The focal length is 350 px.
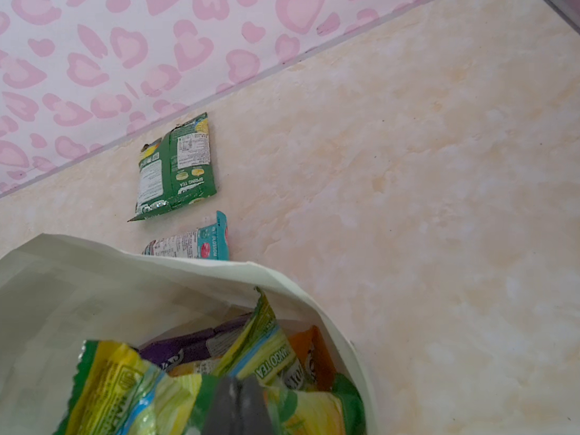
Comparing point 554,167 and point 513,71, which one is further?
point 513,71

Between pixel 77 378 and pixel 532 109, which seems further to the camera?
pixel 532 109

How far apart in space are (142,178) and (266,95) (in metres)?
0.223

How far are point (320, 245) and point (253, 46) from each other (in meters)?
0.333

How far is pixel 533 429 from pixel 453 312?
0.087 metres

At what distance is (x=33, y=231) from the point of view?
574 mm

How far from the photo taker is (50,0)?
430 millimetres

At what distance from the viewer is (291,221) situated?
1.405 feet

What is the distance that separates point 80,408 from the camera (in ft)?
0.361

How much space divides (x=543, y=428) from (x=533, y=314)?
7.7cm

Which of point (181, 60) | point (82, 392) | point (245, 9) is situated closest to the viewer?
point (82, 392)

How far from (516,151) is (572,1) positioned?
0.265m

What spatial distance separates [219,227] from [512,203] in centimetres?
29.6

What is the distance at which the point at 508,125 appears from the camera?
401mm

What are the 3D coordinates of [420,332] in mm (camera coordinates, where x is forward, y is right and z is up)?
(342, 111, -93)

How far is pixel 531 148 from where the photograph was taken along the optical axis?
0.384 m

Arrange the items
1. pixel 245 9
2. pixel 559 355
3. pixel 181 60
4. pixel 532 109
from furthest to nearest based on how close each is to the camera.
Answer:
pixel 181 60, pixel 245 9, pixel 532 109, pixel 559 355

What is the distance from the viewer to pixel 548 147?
1.246 ft

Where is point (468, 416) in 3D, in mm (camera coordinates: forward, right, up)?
(308, 133, -143)

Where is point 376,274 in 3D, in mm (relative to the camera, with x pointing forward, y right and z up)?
(374, 82, -51)

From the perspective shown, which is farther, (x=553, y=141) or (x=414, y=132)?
(x=414, y=132)

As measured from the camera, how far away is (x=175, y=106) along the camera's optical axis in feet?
2.000

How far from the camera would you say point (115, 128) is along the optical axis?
2.032ft
